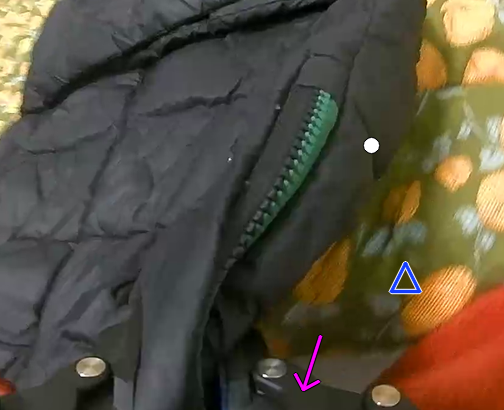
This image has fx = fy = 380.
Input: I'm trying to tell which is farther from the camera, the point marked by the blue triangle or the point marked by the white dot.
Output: point marked by the blue triangle
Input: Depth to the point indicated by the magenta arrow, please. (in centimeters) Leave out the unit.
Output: 7.8
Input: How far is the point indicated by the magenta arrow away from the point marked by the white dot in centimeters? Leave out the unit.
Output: 10.4
